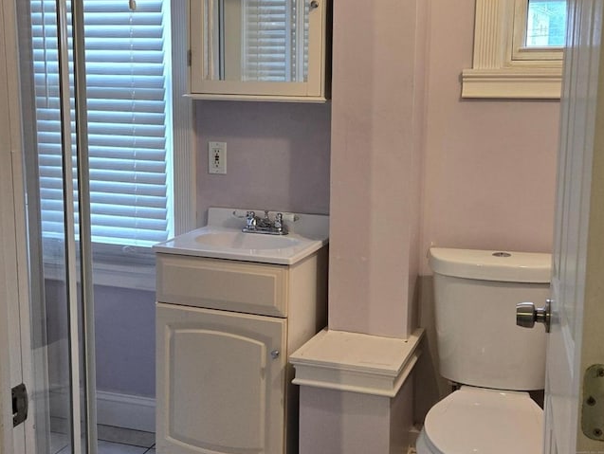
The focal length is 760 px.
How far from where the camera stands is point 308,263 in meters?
2.46

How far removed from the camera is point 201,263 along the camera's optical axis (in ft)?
7.80

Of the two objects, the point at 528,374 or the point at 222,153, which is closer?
the point at 528,374

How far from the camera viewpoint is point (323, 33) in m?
2.46

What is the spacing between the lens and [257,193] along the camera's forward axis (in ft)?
9.13

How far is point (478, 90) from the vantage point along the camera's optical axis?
2463 millimetres

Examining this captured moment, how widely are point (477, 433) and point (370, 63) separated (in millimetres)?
1115

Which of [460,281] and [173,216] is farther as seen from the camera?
[173,216]

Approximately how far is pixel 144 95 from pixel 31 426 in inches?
81.0

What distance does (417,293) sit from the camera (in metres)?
2.59

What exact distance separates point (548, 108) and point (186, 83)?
1265 mm

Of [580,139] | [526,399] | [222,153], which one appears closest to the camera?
[580,139]

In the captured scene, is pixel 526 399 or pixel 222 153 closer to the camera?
pixel 526 399

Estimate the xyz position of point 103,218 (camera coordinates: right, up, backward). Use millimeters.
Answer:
(-781, 34, -3012)

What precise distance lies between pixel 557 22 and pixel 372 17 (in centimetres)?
60

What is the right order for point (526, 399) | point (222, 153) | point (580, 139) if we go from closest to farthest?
1. point (580, 139)
2. point (526, 399)
3. point (222, 153)

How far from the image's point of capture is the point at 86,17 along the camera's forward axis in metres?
2.91

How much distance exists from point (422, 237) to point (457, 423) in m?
0.72

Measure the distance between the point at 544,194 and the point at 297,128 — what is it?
34.1 inches

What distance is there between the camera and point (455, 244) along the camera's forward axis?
8.42ft

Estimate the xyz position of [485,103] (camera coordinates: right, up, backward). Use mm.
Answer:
(595, 399, -2474)

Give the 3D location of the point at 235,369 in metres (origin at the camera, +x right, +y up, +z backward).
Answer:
(-0.21, -0.44, -2.39)

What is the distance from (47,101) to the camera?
0.98 m
